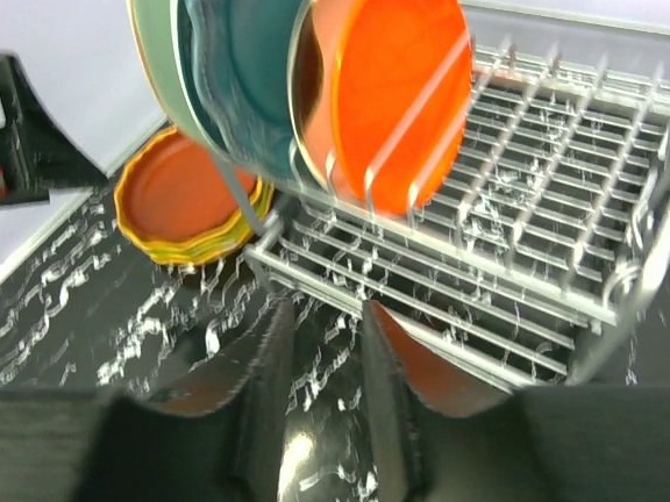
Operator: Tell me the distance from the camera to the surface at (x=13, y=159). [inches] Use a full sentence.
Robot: The surface at (x=13, y=159) has a depth from the camera of 12.9 inches.
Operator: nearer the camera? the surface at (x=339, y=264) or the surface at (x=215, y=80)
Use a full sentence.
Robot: Of the surface at (x=339, y=264) and the surface at (x=215, y=80), the lower depth value goes to the surface at (x=215, y=80).
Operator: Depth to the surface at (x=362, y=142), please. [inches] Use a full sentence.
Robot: The range from the camera to the surface at (x=362, y=142) is 10.8 inches.
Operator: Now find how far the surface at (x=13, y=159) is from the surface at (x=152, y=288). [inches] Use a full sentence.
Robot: distance from the surface at (x=152, y=288) to the surface at (x=13, y=159) is roughly 9.5 inches
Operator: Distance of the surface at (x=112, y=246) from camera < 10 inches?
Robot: no
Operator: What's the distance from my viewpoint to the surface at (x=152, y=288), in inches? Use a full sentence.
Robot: From where the picture was taken, the surface at (x=152, y=288) is about 21.3 inches away.
